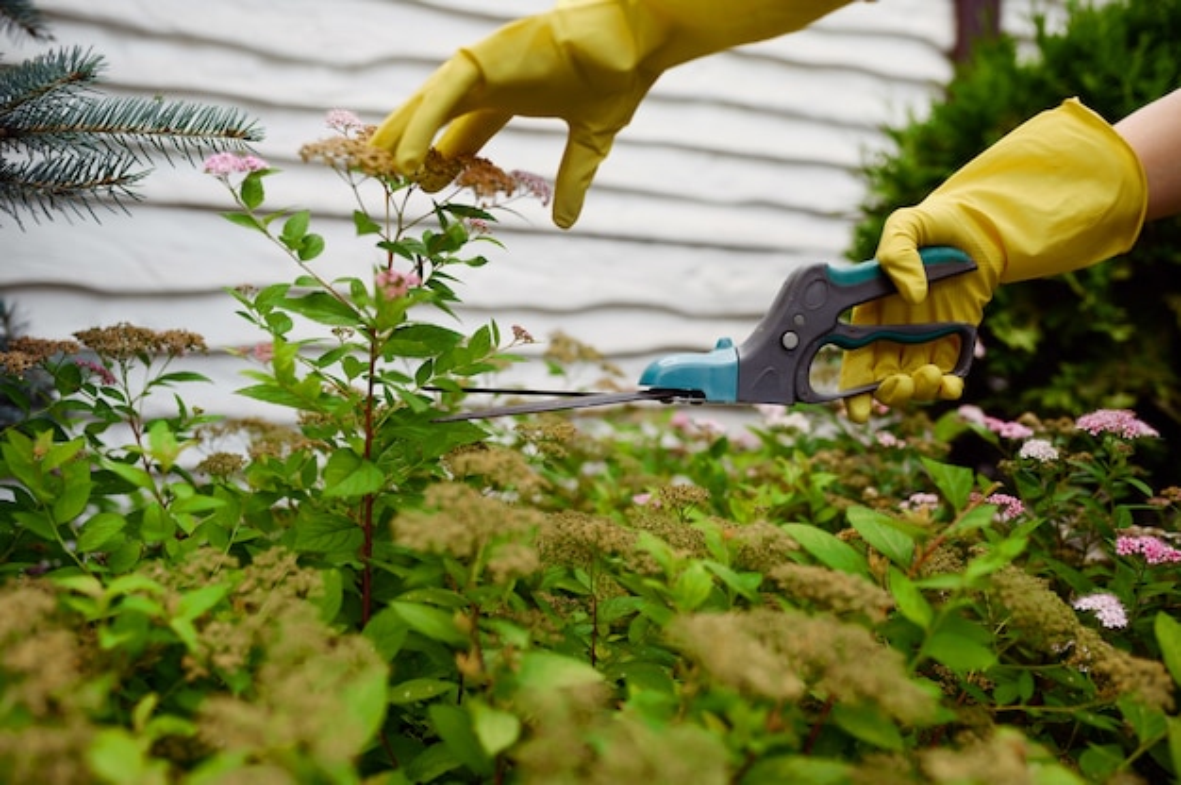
Length of the shear blade at pixel 576,404 (longest side) (cm)? No need to be exact. Spell it out. fourteen centimetres
Length of the pruning shears (longest side) (cm)? No need to be exact. Spell it out. thirty-one centimetres
